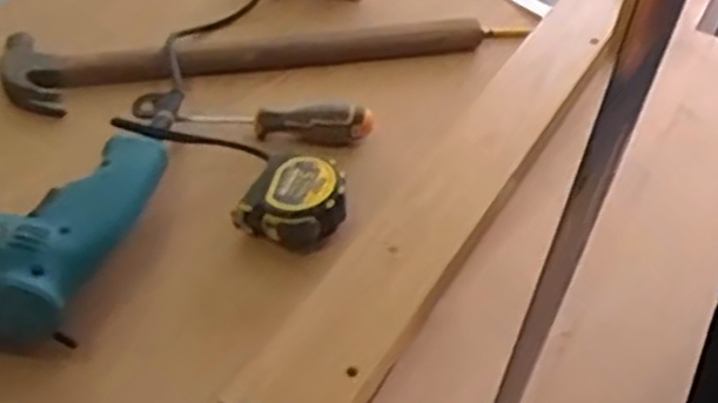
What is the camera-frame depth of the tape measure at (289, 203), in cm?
65.7
